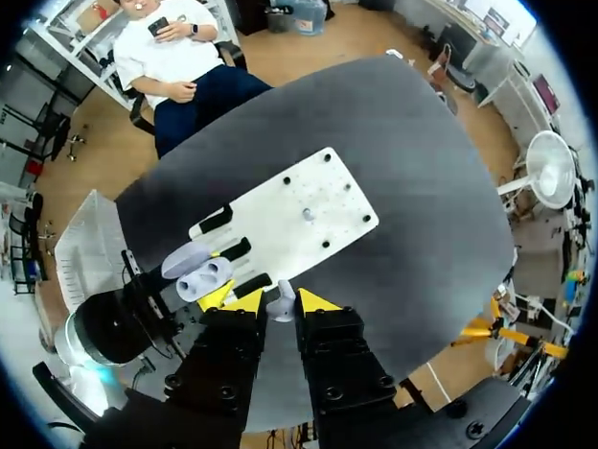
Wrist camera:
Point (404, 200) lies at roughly 0.332 meters from the camera.
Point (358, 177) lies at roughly 0.337 meters from the camera.
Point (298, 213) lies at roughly 0.327 meters from the camera.
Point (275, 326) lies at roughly 0.317 meters from the camera.
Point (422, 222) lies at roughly 0.327 meters from the camera.
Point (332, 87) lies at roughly 0.357 meters from the camera.
